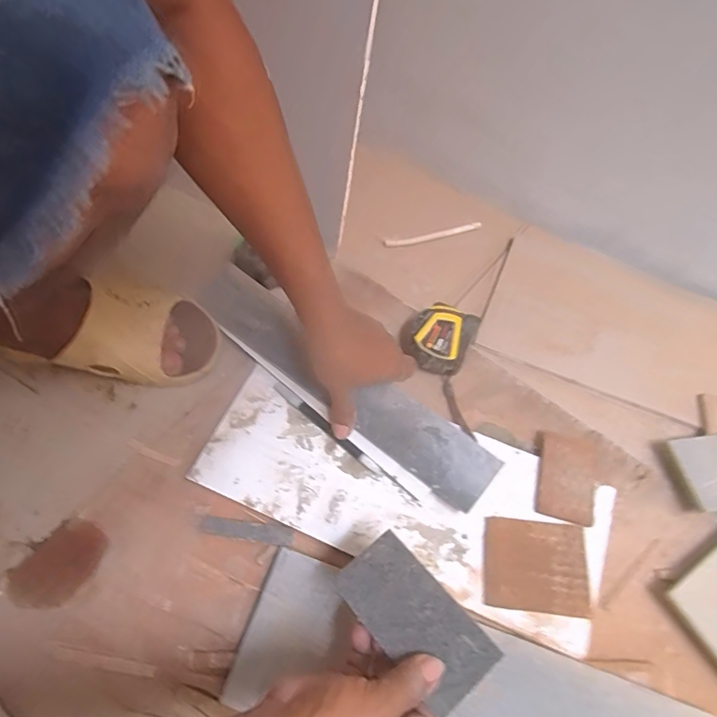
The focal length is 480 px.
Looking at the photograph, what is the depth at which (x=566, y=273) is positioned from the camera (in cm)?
64.9

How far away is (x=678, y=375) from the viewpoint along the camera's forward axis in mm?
574

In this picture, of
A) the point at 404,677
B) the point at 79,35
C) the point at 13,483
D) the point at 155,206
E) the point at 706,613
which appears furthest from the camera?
the point at 155,206

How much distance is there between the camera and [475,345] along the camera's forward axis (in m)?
0.579

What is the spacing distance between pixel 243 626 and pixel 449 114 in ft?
2.076

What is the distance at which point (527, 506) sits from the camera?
0.471 meters

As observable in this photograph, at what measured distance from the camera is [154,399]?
1.735 feet

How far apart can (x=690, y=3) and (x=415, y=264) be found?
0.358 metres

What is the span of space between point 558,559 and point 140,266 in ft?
1.832

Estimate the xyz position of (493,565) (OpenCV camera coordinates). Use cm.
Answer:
(12.6, 19.4, 44.1)

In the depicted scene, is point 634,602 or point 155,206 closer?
point 634,602

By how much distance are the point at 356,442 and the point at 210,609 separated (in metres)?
0.205

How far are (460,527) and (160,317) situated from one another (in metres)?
0.381

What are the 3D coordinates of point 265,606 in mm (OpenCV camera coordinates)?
(-82, 219, 407)

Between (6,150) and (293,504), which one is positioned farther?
(293,504)

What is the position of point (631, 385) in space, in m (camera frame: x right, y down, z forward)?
(0.318, 0.033, 0.568)

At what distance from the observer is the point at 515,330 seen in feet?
1.971

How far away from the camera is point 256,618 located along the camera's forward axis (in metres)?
0.404

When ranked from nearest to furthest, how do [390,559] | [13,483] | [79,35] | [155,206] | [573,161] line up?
[79,35] → [390,559] → [13,483] → [573,161] → [155,206]

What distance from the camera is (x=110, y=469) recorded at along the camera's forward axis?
0.476m

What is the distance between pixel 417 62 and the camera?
0.619 m

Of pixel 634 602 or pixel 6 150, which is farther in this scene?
pixel 634 602

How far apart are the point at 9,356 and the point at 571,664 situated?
649 millimetres
